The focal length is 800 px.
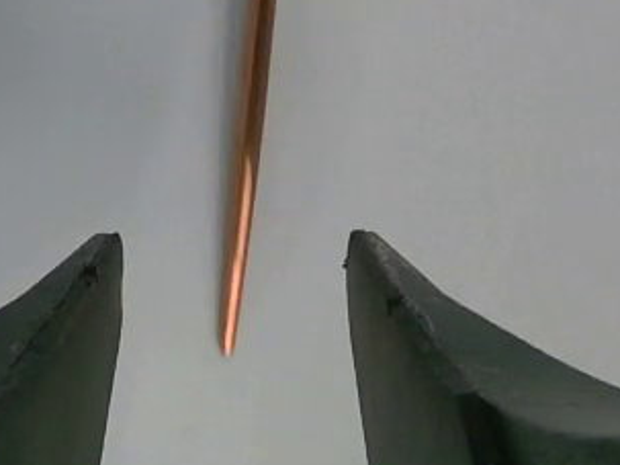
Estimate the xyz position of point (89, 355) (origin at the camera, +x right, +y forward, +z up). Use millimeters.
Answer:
(-32, 117, -18)

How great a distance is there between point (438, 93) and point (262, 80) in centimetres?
5.6

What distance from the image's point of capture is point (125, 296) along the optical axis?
213 mm

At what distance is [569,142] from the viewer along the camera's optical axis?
9.99 inches

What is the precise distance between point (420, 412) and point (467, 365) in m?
0.010

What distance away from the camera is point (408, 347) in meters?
0.102

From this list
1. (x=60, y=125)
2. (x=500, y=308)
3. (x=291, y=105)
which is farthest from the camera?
(x=500, y=308)

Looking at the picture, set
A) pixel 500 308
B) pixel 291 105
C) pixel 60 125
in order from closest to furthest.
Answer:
pixel 60 125
pixel 291 105
pixel 500 308

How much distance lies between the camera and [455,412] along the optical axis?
8.1 centimetres

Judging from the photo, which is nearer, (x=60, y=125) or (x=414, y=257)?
(x=60, y=125)

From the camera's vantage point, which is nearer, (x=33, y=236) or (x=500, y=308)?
(x=33, y=236)

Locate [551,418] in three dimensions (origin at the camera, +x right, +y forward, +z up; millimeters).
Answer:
(20, 71, -16)

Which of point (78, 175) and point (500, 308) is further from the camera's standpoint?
point (500, 308)

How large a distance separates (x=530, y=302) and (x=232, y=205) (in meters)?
0.103

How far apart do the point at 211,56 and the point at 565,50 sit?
4.39 inches

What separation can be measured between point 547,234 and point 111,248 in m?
0.161

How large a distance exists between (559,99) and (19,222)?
164mm

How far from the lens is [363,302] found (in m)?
0.139

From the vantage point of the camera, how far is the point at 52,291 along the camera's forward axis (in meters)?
0.112

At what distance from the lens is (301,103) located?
0.221 metres

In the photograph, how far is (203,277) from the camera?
220 millimetres

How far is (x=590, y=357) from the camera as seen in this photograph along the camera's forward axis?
271 mm

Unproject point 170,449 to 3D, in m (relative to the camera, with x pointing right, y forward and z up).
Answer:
(-0.039, 0.225, -0.060)
